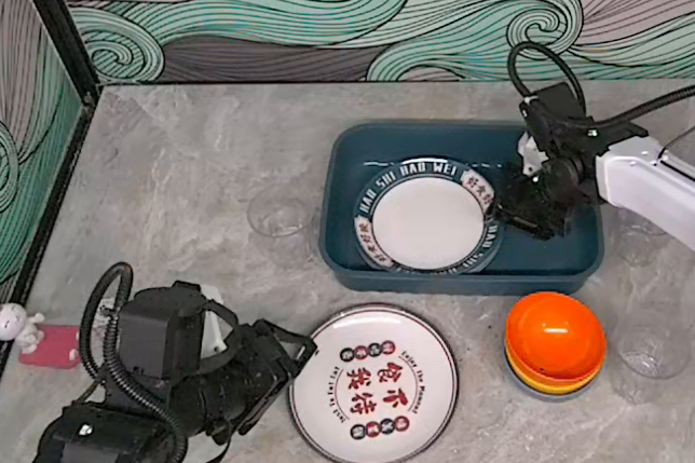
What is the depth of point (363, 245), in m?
1.012
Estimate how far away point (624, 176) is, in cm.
73.1
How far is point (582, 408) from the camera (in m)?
0.911
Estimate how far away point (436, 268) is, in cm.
99.3
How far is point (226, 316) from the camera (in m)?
0.644
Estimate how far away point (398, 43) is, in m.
1.229
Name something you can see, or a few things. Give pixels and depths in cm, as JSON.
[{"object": "orange top bowl", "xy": [553, 337], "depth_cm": 91.7}, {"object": "clear glass near bowls", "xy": [651, 355], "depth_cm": 93.9}, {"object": "yellow middle bowl", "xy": [532, 382], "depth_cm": 86.7}, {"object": "clear glass", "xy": [274, 210], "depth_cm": 104.8}]
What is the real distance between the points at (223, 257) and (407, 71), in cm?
43.0
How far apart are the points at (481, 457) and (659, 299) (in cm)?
30.9
